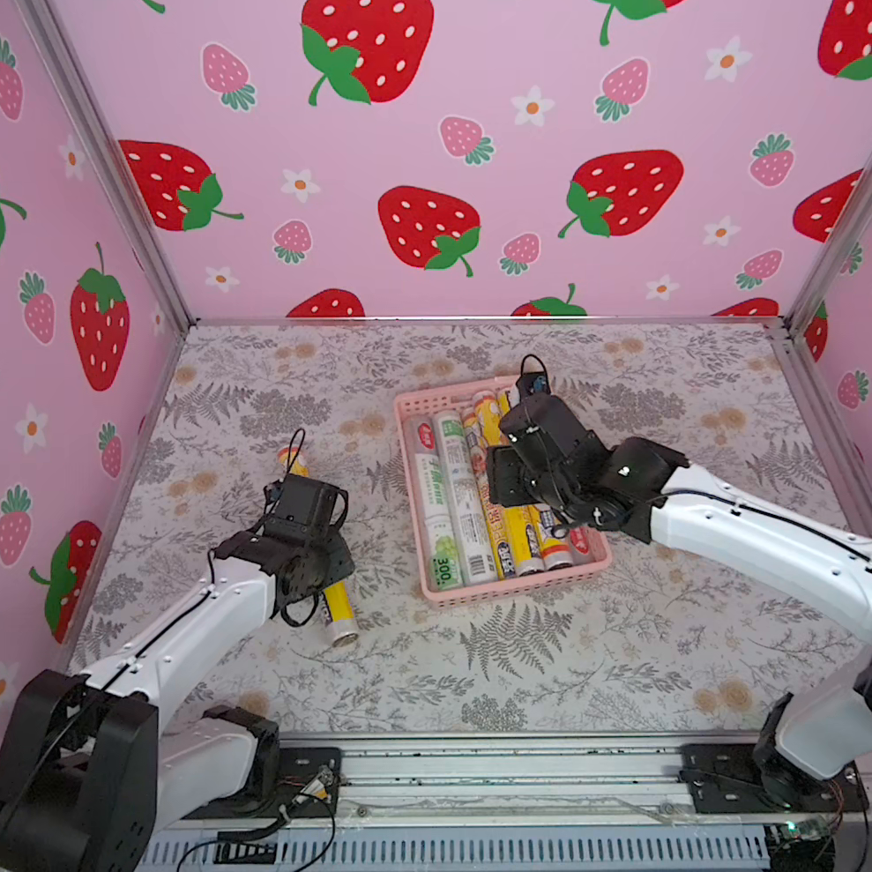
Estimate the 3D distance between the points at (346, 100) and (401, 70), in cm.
9.4
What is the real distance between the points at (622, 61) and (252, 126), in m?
0.545
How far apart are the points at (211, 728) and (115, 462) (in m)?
0.563
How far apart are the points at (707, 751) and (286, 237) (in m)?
0.991
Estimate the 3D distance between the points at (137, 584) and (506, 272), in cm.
78.4
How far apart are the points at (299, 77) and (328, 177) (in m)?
0.168
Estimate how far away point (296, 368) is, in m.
1.168
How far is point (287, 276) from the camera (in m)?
1.182
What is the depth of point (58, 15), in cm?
84.4
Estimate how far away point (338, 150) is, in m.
1.009
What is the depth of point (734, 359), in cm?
118.8
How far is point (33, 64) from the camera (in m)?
0.843
